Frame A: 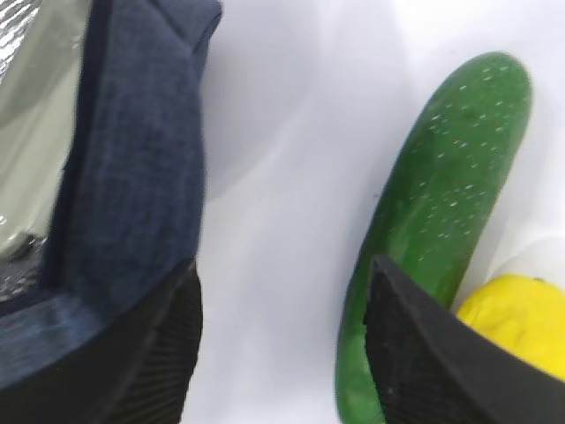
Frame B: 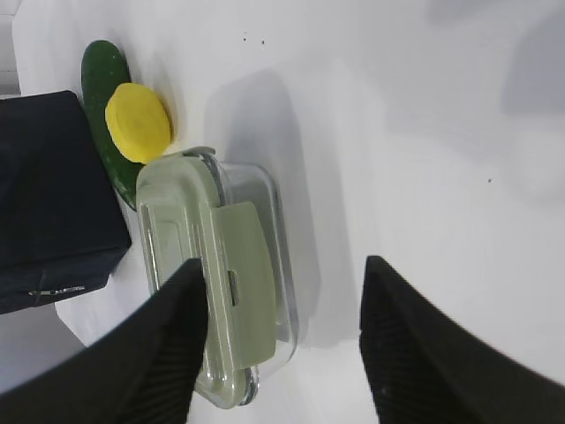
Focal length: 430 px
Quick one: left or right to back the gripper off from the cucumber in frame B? right
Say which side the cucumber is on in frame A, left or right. right
